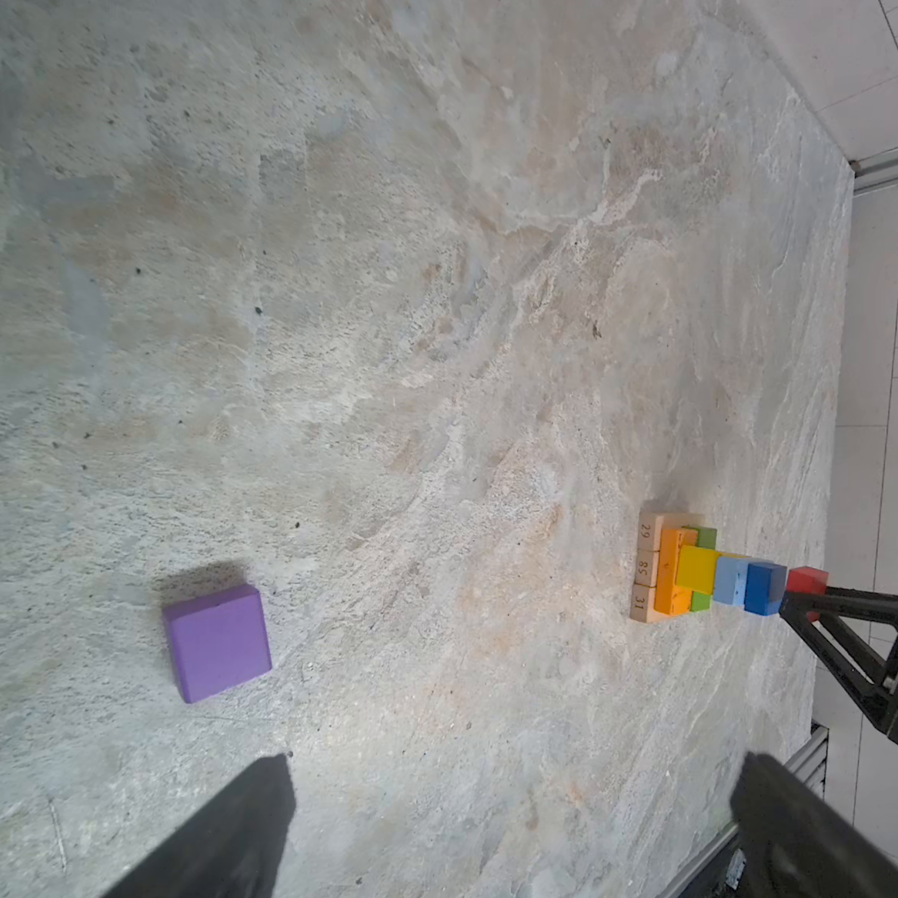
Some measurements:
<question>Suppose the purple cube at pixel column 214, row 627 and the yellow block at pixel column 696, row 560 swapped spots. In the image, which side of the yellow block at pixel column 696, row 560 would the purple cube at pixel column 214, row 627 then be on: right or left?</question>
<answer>right</answer>
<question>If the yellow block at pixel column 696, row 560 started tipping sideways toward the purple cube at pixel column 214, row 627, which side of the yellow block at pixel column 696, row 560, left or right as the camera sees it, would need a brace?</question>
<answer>left</answer>
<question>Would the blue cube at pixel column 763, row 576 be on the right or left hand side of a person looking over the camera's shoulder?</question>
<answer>right</answer>
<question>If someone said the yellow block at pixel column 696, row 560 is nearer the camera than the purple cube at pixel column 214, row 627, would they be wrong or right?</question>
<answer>wrong</answer>
